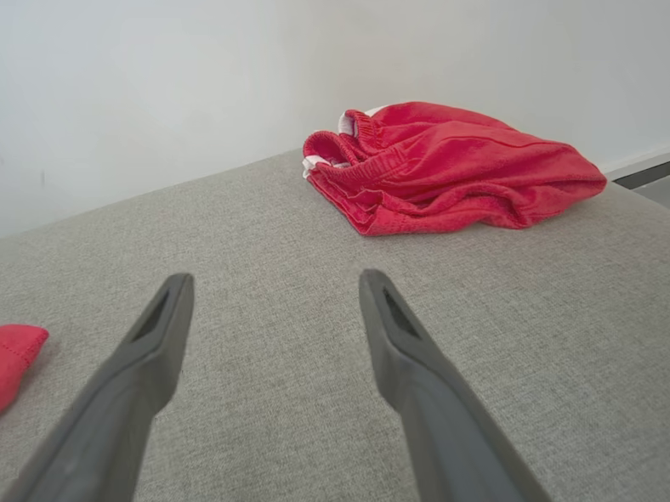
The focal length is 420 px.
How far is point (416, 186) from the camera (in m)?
0.260
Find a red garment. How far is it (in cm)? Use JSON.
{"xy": [452, 165], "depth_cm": 25.9}
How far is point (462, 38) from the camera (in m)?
0.566
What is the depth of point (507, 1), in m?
0.555
